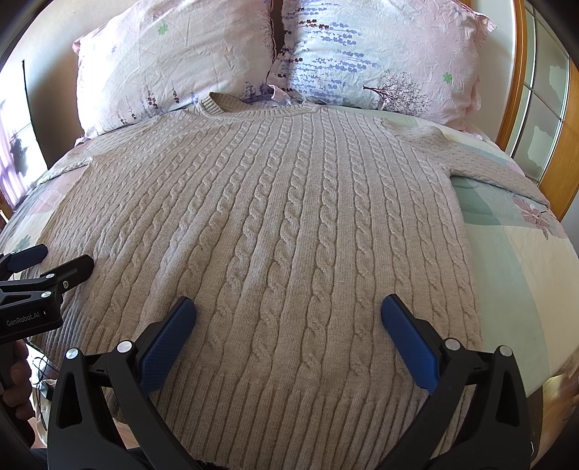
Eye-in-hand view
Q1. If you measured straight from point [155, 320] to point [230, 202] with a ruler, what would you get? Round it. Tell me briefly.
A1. 4 inches

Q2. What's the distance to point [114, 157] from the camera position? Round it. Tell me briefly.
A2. Looks like 10 inches.

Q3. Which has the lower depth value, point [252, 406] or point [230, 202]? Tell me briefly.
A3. Point [252, 406] is closer.

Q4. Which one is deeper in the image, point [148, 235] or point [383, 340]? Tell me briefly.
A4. Point [148, 235] is farther.

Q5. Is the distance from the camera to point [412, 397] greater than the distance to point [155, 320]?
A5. no

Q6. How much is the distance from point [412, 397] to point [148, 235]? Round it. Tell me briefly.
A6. It comes to 8 inches.

